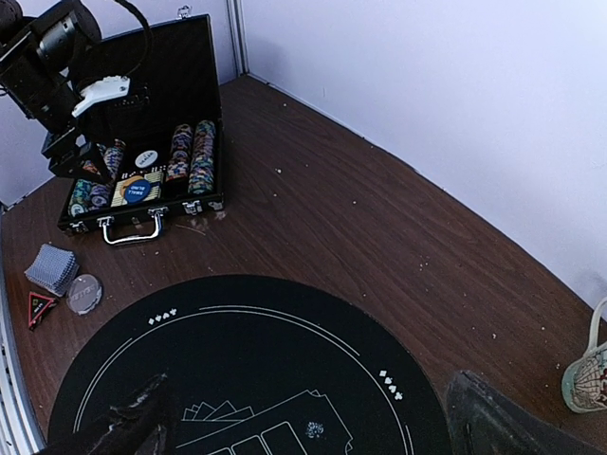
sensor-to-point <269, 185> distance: 0.512 m
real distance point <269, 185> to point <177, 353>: 0.290 m
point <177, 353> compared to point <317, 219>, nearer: point <177, 353>
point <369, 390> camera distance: 0.317 m
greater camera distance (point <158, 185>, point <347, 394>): point <158, 185>
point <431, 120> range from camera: 0.467 m
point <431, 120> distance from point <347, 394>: 0.409 m
